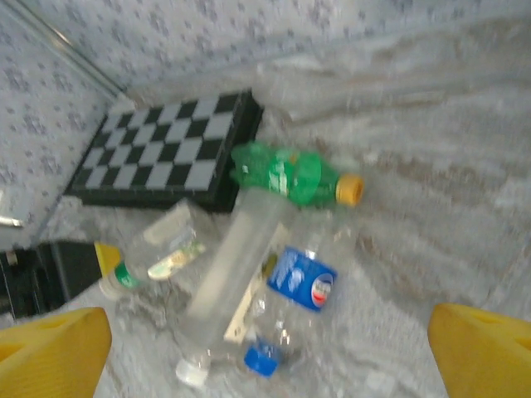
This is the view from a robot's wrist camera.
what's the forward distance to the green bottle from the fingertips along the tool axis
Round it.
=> 24 cm
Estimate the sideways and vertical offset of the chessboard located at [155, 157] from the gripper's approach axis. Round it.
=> left 17 cm / down 8 cm
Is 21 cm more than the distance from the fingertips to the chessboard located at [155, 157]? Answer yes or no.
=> no
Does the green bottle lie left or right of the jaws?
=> right
